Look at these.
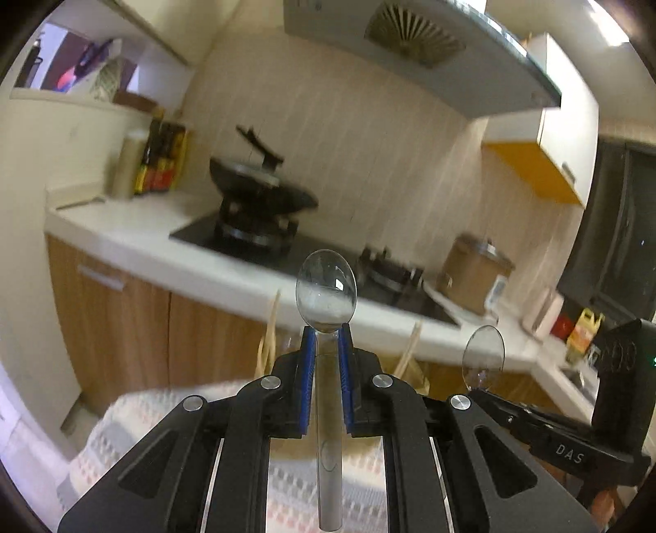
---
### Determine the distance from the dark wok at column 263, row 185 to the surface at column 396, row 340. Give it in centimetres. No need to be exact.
~41 centimetres

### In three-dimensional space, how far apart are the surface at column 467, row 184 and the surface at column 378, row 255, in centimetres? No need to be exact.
I'd say 61 centimetres.

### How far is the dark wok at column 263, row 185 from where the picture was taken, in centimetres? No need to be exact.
Close to 50 centimetres.

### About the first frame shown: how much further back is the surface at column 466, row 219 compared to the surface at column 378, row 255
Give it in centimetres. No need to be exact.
Estimated 25 centimetres.

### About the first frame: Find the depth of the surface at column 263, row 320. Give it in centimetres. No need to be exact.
It's about 41 centimetres away.

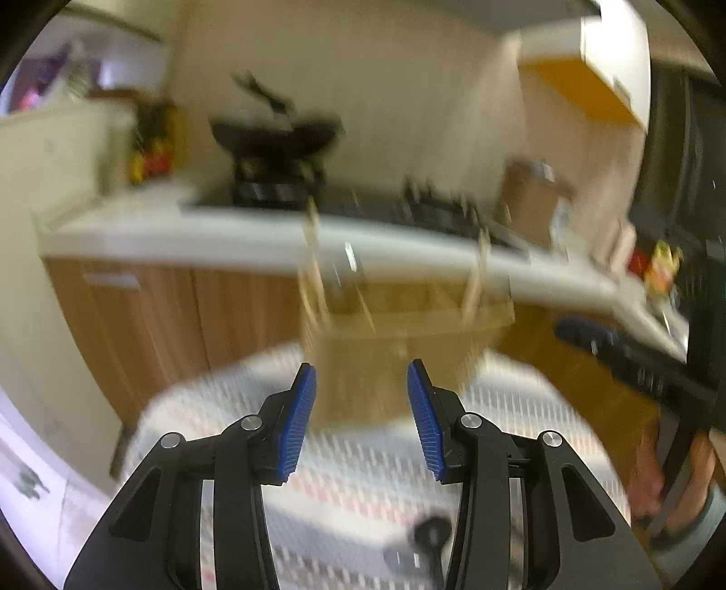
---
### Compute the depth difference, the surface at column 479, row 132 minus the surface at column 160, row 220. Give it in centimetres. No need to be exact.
Around 49 centimetres deeper.

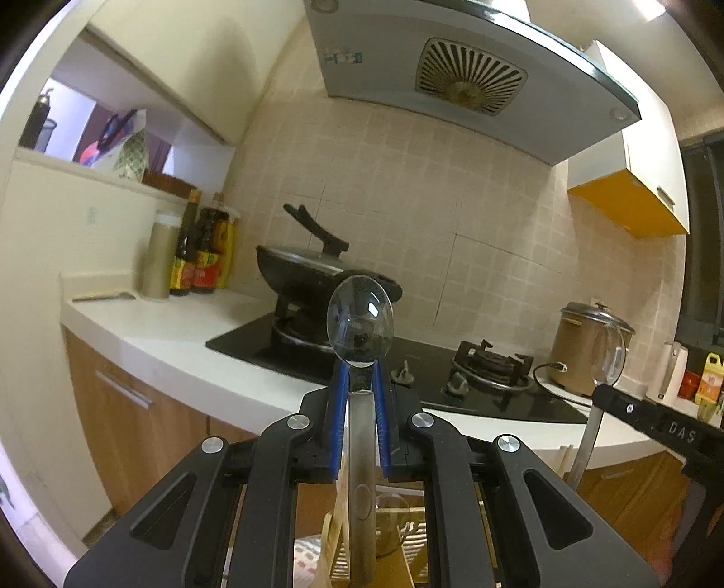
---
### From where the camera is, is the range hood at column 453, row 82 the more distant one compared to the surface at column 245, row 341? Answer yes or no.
Yes.

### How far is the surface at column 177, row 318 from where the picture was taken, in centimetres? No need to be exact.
Approximately 45 centimetres.

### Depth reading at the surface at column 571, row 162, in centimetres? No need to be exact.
It's 78 centimetres away.

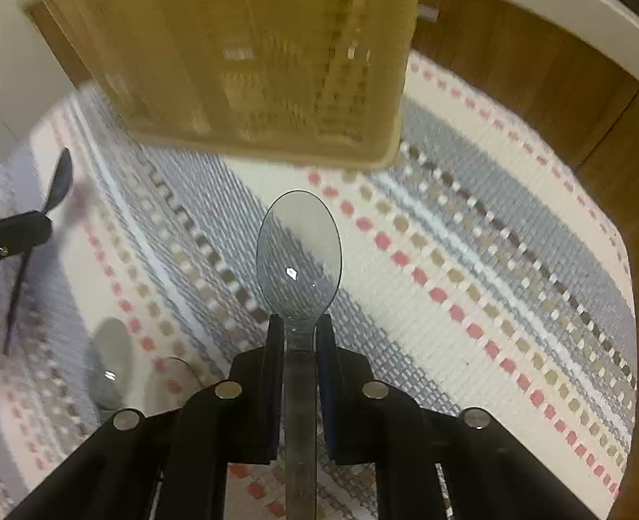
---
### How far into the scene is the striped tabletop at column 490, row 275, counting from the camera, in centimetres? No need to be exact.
Around 15 centimetres.

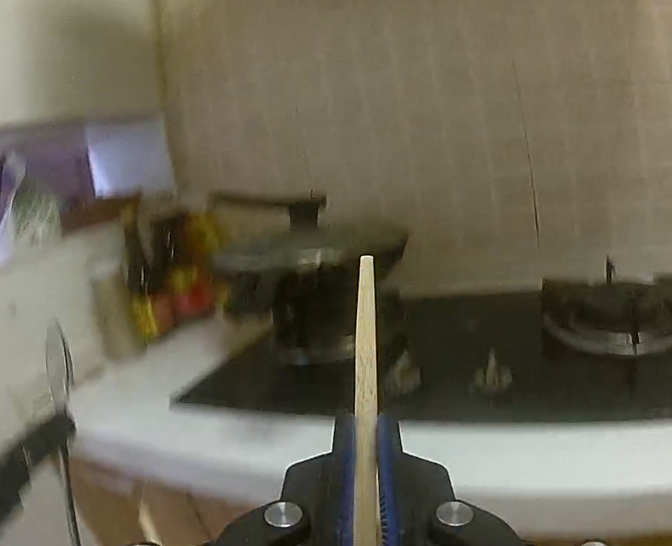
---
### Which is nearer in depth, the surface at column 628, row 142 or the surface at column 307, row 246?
The surface at column 307, row 246, it seems.

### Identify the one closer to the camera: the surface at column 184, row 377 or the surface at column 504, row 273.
The surface at column 184, row 377, I think.

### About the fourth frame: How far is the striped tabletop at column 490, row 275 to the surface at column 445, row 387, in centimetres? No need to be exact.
About 6 centimetres apart.

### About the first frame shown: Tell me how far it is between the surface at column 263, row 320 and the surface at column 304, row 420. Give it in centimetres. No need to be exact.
Close to 35 centimetres.

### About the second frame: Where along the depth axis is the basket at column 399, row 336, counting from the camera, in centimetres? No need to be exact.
About 20 centimetres from the camera.

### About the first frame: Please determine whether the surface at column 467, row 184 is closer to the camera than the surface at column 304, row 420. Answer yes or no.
No.

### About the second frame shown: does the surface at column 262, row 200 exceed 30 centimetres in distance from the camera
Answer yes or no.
Yes.

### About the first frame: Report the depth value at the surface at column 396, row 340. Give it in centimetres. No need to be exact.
About 45 centimetres from the camera.

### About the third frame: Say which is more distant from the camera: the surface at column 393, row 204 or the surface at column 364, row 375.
It would be the surface at column 393, row 204.

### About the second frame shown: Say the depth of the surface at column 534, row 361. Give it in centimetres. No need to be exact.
Its depth is about 68 centimetres.

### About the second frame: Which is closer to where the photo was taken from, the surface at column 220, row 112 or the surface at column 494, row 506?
The closer one is the surface at column 494, row 506.

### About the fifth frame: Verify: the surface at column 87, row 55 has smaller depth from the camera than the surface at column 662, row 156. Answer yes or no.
No.

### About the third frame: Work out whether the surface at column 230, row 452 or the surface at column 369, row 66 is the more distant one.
The surface at column 369, row 66 is further.

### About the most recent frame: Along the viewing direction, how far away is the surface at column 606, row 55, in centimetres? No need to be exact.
Maybe 66 centimetres.

